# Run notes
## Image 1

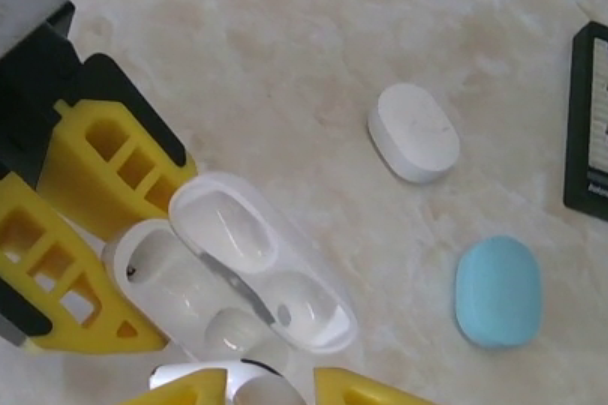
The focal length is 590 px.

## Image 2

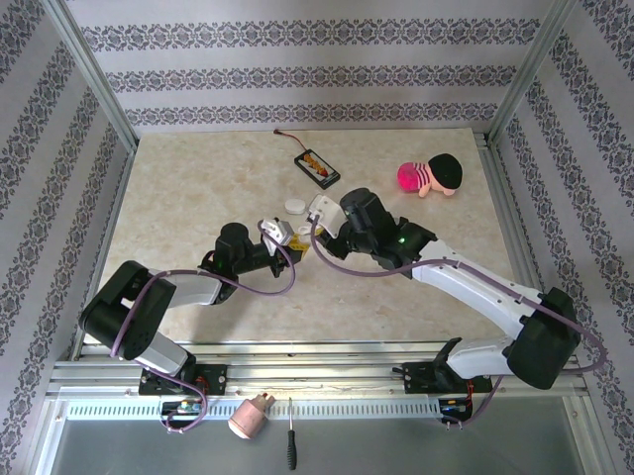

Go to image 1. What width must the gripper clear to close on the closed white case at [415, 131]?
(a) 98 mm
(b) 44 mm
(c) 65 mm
b
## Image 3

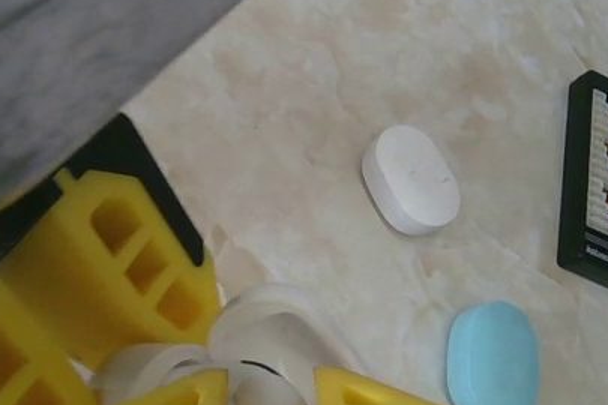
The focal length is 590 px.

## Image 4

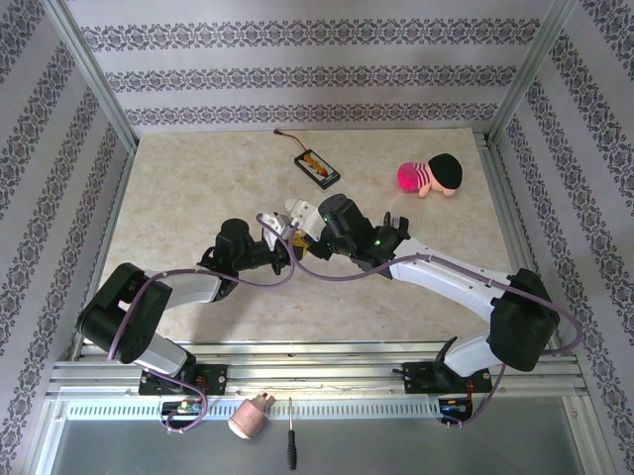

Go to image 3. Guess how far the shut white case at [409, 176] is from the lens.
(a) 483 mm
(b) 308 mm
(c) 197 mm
b
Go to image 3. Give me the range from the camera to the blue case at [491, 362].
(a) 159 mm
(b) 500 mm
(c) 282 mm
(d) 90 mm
c
